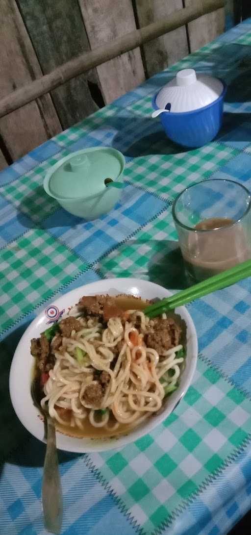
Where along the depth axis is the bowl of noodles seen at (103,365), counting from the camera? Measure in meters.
Depth: 0.570 meters.

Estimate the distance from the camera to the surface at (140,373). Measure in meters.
Its depth is about 0.554 meters.

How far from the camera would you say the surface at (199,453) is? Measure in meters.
The surface at (199,453) sits about 0.509 meters away.

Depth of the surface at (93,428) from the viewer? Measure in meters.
Maybe 0.538 meters.

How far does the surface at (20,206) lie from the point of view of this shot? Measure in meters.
0.843 meters or so.

